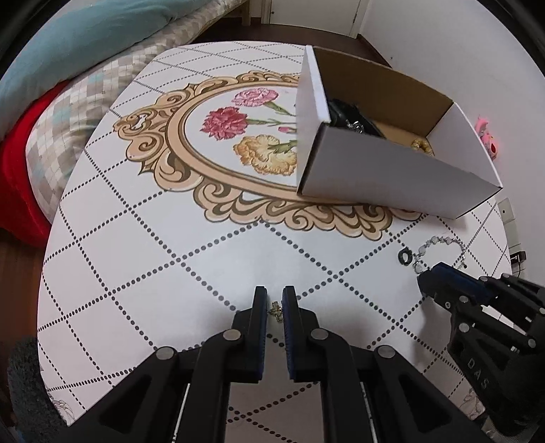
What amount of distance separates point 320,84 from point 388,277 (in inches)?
5.36

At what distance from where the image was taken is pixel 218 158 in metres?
0.165

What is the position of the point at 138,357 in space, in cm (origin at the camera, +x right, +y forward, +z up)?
(-8.9, 10.1, -8.7)

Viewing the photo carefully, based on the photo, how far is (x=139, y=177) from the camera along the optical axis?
15.3 cm

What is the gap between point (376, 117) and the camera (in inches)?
7.79

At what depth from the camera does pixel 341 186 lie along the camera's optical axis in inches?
5.51

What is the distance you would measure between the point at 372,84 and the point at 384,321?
0.206 m

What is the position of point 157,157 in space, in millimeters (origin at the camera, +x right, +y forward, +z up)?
(-98, 162, 56)

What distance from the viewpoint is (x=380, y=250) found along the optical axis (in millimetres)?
145

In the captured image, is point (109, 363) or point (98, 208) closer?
point (109, 363)

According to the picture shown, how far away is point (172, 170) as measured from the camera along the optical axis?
0.516 ft

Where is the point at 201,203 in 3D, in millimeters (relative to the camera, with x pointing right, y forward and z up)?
(-50, 148, 13)

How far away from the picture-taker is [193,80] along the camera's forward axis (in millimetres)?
212

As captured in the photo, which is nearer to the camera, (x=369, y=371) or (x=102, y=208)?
(x=369, y=371)

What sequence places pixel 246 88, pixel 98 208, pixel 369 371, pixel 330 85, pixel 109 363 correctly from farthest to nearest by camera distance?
pixel 246 88 > pixel 330 85 > pixel 98 208 > pixel 109 363 > pixel 369 371

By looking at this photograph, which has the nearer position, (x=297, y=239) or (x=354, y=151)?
(x=354, y=151)

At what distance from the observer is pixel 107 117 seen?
183mm

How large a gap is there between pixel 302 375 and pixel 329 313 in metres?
0.069

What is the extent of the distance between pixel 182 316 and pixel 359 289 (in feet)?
0.383

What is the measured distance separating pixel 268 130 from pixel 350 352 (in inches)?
6.93

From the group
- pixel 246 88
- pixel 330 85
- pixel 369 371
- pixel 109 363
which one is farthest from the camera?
pixel 246 88

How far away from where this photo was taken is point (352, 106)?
0.176 metres

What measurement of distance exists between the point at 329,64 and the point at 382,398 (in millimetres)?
224
